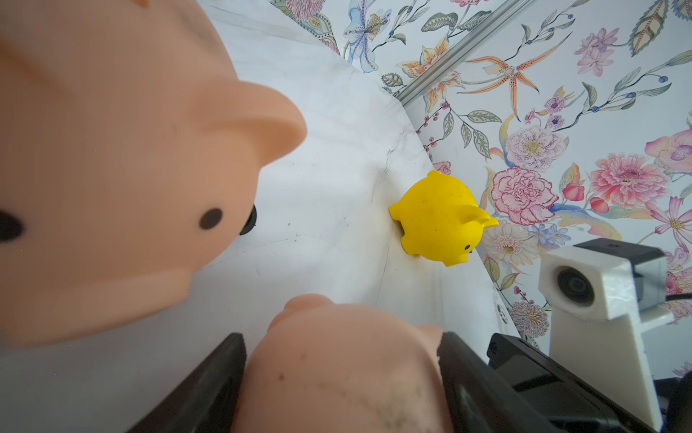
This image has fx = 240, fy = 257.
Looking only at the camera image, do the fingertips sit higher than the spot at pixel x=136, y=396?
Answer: Yes.
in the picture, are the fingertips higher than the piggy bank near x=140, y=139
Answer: No.
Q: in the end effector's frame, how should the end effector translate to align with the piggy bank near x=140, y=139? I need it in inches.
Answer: Slide 1.8 inches to the left and 3.0 inches up.
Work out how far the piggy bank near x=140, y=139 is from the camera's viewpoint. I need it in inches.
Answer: Estimated at 2.1 inches.
